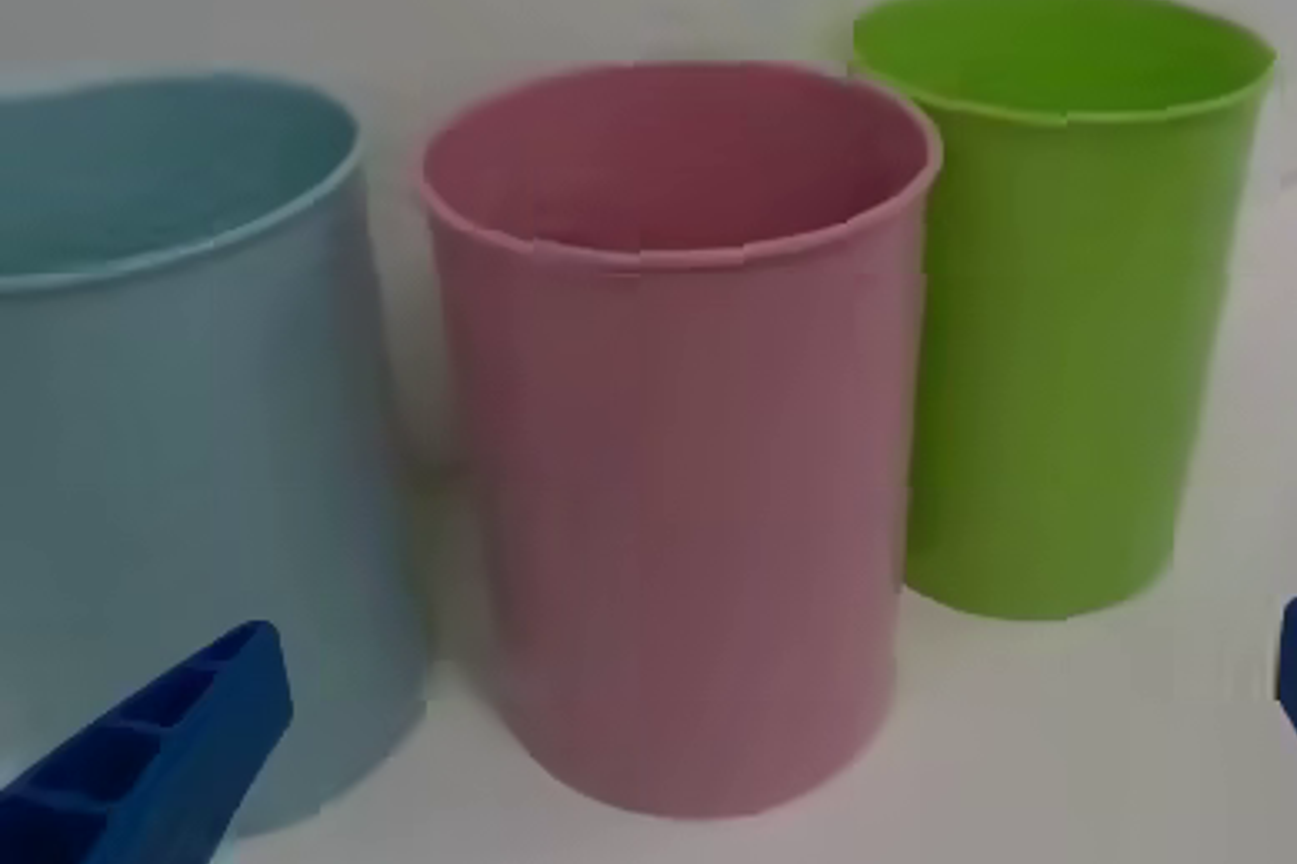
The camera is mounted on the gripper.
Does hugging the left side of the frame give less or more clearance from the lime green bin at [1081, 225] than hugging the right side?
more
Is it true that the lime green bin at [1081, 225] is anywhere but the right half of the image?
no
